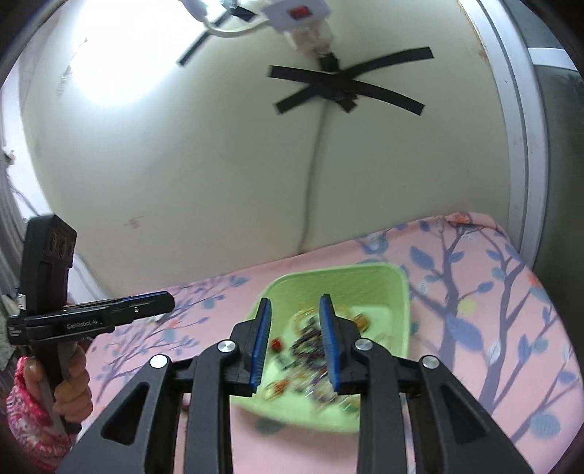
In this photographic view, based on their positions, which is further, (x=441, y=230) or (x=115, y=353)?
(x=115, y=353)

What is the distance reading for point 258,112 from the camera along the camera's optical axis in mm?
267

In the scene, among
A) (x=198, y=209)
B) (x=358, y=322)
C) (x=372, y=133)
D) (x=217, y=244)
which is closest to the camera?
(x=358, y=322)

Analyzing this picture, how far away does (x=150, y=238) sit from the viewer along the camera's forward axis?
455 millimetres

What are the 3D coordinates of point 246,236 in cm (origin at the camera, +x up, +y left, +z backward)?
(2.5, 8.6, -40.1)

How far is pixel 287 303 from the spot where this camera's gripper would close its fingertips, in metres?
0.169

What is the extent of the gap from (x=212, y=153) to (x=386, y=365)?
0.352 meters

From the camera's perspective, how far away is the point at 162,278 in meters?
0.543

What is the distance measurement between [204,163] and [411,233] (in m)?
0.349

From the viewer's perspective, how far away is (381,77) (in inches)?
8.22

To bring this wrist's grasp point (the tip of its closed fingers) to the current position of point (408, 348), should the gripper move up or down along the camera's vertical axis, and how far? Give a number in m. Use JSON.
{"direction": "down", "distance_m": 0.062}

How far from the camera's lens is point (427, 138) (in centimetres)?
24.3

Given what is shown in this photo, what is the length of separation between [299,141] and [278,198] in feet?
0.317

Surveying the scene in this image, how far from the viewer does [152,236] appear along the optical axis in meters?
0.451

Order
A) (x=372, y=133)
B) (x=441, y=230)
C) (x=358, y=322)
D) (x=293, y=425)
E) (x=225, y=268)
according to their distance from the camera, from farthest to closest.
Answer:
(x=225, y=268), (x=441, y=230), (x=372, y=133), (x=358, y=322), (x=293, y=425)

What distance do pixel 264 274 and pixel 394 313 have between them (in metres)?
0.266

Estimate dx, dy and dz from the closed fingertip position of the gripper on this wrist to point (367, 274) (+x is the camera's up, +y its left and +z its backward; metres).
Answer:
(0.009, -0.081, -0.112)

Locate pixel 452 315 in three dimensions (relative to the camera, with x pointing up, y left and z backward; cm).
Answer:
(-7.1, -16.9, -18.7)

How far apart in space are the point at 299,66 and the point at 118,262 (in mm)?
715

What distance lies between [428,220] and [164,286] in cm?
66.1

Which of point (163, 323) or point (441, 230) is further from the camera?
point (163, 323)

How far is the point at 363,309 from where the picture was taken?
25.3 centimetres

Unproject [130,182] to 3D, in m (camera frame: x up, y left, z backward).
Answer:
(0.142, 0.349, -0.369)

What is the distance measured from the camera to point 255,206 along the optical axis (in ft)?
1.183

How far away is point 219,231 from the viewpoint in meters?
0.406

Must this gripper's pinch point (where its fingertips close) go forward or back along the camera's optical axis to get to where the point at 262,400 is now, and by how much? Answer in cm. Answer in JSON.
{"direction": "forward", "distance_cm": 6.6}

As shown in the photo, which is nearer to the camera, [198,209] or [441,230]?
[441,230]
